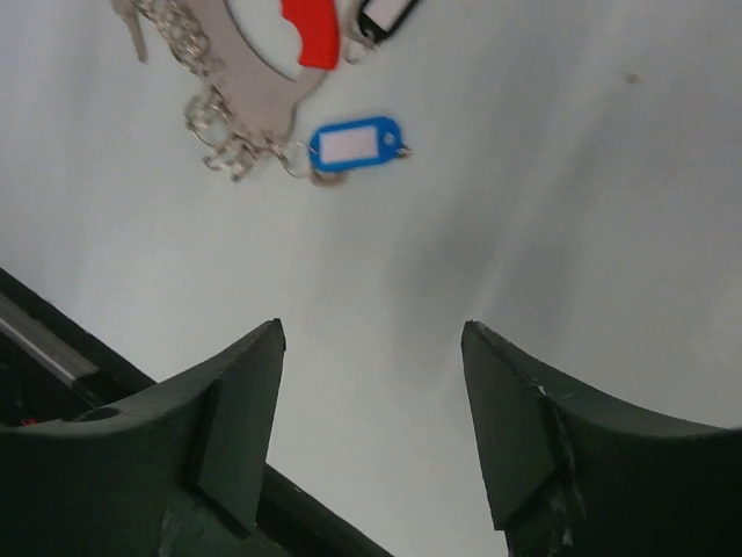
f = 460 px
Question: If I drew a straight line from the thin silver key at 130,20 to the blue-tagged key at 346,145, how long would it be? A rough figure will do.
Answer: approximately 17 centimetres

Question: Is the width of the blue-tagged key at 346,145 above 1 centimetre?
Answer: yes

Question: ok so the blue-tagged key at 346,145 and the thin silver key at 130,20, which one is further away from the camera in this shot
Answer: the thin silver key

